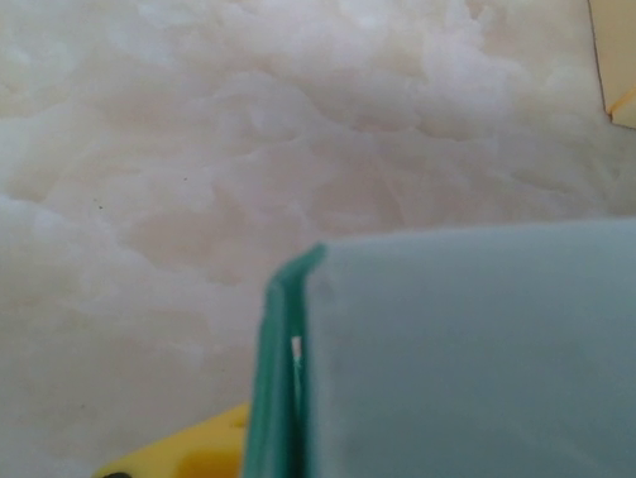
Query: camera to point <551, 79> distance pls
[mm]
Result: 196
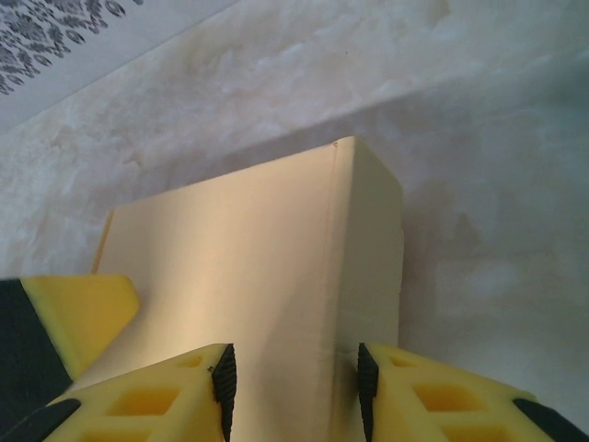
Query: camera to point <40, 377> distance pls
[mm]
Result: 104
